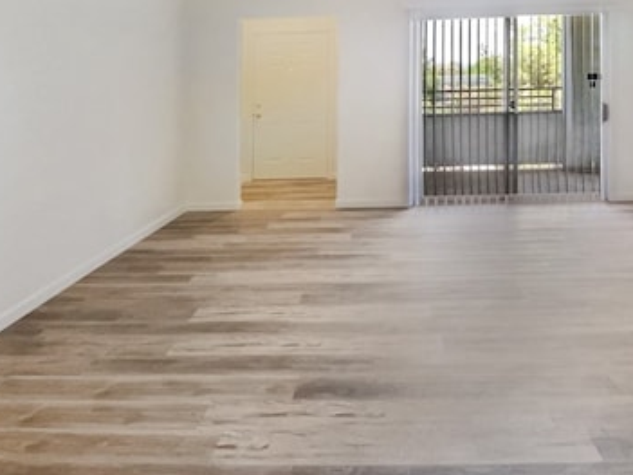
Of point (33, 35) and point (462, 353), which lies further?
point (33, 35)

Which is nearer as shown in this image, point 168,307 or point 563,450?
point 563,450

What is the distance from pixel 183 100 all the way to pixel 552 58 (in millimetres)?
4237

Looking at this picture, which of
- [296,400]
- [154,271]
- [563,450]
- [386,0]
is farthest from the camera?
[386,0]

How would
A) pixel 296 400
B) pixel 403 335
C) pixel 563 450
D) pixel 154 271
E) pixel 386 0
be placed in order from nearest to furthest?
pixel 563 450 < pixel 296 400 < pixel 403 335 < pixel 154 271 < pixel 386 0

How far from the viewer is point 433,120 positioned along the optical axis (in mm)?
8897

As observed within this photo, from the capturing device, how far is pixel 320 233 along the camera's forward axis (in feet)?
22.5

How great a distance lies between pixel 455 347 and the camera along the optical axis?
359cm

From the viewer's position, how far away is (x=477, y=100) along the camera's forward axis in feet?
29.0

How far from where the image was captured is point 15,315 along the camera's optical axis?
14.2 feet

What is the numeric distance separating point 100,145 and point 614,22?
529 cm

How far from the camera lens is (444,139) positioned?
29.4 ft

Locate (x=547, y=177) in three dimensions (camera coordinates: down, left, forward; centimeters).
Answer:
(-72, -278, 917)

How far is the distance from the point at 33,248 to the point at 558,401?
313 cm

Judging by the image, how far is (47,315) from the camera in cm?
444

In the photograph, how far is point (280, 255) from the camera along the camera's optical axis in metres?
5.96

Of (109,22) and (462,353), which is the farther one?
(109,22)

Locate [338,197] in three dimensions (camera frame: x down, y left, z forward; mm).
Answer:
(-426, -241, 8397)

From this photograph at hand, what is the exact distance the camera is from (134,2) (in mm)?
6546

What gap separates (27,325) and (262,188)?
6.35m

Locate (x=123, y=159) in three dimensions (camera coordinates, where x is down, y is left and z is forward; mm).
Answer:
(-616, 1528, 6366)

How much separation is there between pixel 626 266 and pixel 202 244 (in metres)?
3.35

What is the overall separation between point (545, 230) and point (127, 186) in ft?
11.6
